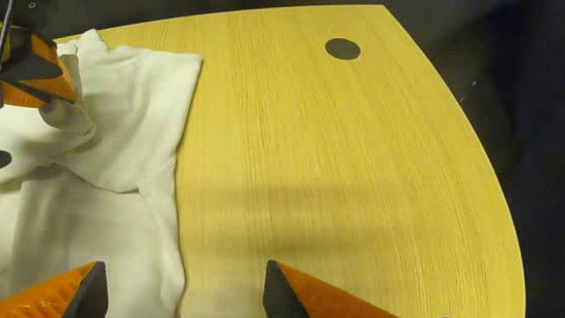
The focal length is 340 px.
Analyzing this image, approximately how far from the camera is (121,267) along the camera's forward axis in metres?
0.281

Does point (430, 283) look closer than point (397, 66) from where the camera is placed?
Yes

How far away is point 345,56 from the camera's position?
1.628 ft

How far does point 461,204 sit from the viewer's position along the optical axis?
1.130ft

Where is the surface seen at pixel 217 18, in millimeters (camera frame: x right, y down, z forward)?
(-110, -300, 560)

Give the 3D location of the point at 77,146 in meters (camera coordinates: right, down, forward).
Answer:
(-0.251, -0.014, 0.350)

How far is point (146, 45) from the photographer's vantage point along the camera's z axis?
1.658 feet

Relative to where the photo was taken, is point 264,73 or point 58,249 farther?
point 264,73

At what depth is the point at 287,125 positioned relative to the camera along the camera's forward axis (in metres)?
0.408

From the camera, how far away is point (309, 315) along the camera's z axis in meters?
0.110

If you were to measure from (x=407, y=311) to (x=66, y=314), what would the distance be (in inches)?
11.68

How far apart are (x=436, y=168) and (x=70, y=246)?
1.401 ft

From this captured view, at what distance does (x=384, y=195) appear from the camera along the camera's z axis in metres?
0.352

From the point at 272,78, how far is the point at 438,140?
25.0cm

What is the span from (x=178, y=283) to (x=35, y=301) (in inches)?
8.14

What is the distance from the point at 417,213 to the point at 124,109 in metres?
0.394

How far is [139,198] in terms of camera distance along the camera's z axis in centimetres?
33.2

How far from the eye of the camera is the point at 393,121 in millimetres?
416

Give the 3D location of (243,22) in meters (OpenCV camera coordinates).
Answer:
(-0.059, -0.281, 0.552)

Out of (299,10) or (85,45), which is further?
(299,10)

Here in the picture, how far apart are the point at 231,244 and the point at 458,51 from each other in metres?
0.764

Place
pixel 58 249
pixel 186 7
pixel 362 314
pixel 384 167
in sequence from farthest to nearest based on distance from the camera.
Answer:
pixel 186 7, pixel 384 167, pixel 58 249, pixel 362 314

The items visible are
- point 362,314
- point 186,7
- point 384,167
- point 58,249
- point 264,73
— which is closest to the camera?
point 362,314
